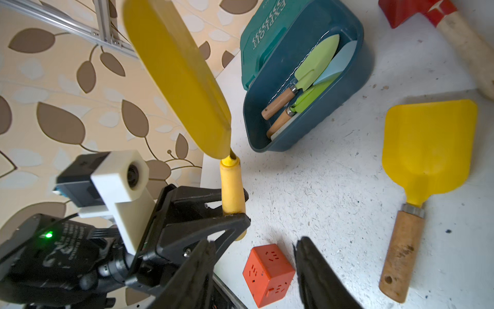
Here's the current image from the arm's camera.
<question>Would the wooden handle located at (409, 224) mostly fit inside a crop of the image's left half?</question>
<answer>No</answer>
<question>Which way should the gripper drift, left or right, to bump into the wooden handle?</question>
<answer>Right</answer>
